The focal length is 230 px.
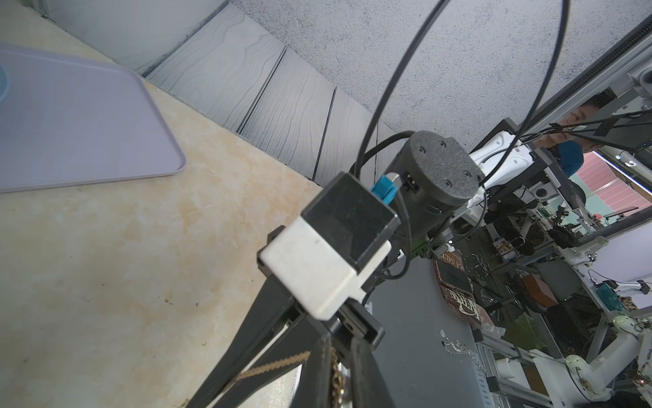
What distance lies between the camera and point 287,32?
49.6 centimetres

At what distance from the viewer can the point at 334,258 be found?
8.3cm

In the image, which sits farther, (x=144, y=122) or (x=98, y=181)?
(x=144, y=122)

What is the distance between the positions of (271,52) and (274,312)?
1.839ft

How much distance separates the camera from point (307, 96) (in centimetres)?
57.3

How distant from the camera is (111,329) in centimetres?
25.9

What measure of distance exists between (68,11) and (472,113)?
3.009 feet

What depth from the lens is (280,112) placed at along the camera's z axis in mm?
592

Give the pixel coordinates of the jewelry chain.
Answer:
(272, 364)

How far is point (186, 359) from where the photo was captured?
0.925 feet

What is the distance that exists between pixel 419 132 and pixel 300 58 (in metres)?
0.480

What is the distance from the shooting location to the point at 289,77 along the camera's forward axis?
547 mm

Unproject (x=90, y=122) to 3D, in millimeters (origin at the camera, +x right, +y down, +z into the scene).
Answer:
(-393, -141, 368)

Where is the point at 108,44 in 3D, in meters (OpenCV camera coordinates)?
(-0.472, -0.336, 0.480)

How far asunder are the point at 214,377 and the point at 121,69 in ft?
1.979

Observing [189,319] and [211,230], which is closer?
[189,319]

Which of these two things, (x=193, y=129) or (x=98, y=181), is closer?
(x=98, y=181)

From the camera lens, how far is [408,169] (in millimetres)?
151
